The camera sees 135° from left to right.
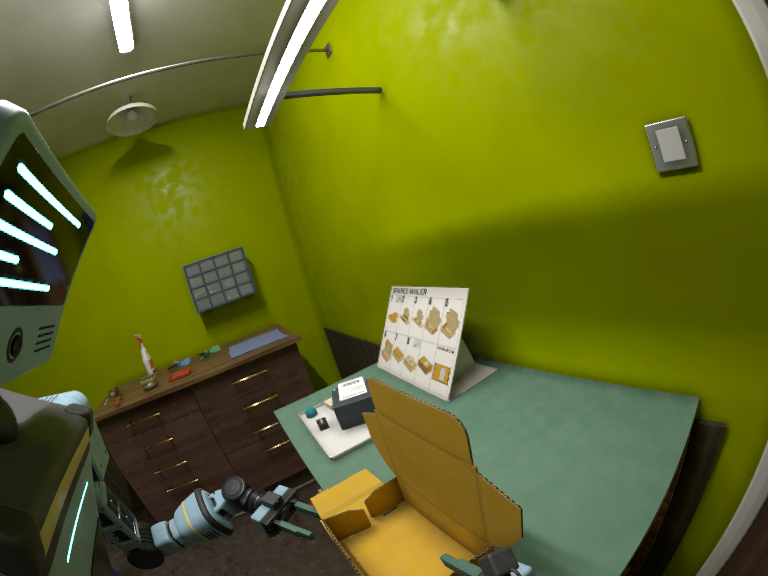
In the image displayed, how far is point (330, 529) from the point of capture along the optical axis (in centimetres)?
42.8

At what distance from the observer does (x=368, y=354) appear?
1.75m

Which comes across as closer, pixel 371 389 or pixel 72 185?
pixel 72 185

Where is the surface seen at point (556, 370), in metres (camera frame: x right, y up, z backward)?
(0.449, -0.215, -0.751)

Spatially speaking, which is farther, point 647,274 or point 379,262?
point 379,262

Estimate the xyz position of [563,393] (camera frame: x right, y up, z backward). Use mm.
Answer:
(422, -248, -660)

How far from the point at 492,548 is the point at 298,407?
2.731 feet

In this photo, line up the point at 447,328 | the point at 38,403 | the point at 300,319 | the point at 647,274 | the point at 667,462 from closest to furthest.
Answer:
the point at 38,403 < the point at 667,462 < the point at 647,274 < the point at 447,328 < the point at 300,319

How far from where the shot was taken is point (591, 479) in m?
0.40

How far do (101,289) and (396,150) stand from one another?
1.96 metres

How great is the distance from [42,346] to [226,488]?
50.5 cm

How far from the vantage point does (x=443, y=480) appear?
352 millimetres

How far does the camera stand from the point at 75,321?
1.42 meters

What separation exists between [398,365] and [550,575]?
0.81 metres

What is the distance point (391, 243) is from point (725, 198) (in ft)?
3.46

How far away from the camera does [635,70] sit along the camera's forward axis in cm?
35.9

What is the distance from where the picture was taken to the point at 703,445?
398 millimetres

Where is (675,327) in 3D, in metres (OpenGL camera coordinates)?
(0.567, -0.077, -0.453)

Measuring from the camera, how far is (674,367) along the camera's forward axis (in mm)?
466

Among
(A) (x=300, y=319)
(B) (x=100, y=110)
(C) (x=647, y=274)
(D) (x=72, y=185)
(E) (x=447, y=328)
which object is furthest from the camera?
(A) (x=300, y=319)

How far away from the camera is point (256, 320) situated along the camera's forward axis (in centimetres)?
206.8

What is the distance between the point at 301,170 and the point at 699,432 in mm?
2005

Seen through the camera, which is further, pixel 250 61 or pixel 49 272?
pixel 250 61
